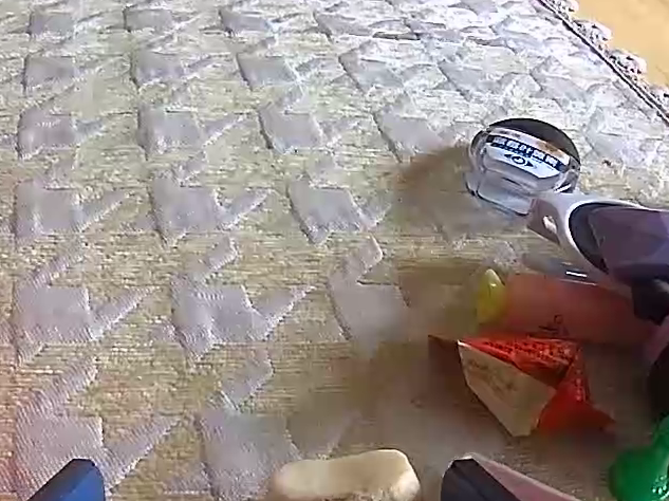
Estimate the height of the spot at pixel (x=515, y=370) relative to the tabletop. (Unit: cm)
roughly 1.9 cm

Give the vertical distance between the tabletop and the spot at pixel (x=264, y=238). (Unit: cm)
roughly 0.0 cm

